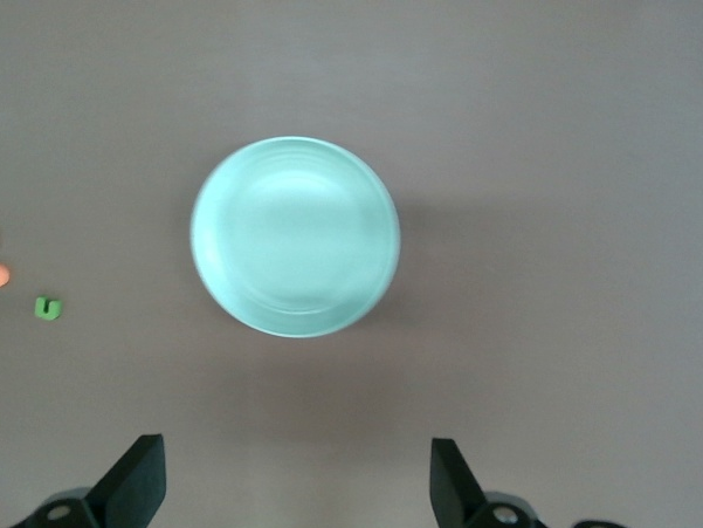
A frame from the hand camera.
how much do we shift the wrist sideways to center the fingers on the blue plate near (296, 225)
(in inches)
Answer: 0.8 inches left
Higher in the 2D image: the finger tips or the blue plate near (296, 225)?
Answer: the blue plate near (296, 225)
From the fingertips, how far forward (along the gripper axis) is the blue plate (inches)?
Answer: around 11.8 inches
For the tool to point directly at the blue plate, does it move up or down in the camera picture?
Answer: up
